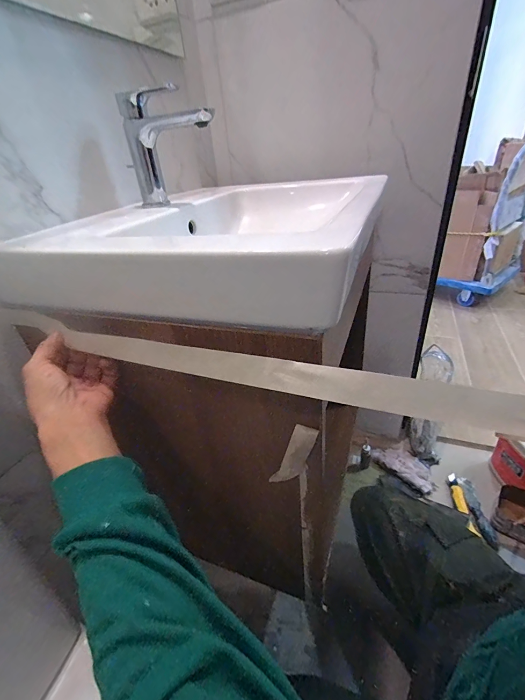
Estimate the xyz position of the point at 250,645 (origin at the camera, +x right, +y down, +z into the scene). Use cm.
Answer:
(-0.9, 22.7, 24.5)

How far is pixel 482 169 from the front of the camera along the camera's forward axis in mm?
1699

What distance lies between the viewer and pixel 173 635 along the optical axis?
8.77 inches

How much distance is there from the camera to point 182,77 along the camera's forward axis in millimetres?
673

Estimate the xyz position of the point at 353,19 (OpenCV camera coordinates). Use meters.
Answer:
(0.176, -0.642, 0.618)

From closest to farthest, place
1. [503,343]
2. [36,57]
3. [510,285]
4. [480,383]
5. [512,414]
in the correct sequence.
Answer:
[512,414] → [36,57] → [480,383] → [503,343] → [510,285]

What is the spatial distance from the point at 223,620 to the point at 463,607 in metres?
0.439

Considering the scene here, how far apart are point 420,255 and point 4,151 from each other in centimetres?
81.7

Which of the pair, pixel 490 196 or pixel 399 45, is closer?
pixel 399 45

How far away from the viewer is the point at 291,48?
0.664m

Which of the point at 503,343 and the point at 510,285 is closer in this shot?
the point at 503,343

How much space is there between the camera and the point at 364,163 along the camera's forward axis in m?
0.742

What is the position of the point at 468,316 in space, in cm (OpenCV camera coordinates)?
(117.2, -19.1, 180.8)

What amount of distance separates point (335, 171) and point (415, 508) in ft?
2.579

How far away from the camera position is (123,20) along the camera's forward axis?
2.433ft

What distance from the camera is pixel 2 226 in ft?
1.350

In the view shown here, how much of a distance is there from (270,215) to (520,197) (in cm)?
184.5

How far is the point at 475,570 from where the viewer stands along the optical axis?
1.663 ft

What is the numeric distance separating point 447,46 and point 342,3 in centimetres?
21.8

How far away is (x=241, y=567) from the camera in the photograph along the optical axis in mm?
631

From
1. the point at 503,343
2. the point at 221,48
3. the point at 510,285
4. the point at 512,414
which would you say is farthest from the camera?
the point at 510,285

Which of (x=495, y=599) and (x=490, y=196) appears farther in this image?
(x=490, y=196)

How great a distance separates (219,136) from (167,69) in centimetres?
19.1
